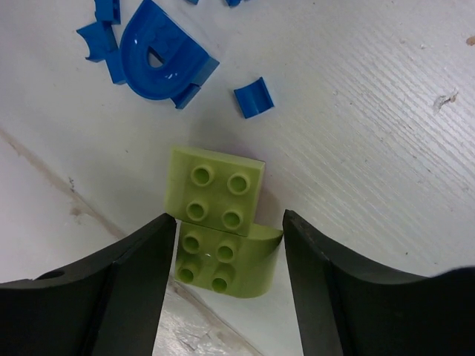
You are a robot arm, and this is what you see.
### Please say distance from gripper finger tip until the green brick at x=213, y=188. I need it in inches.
about 1.1in

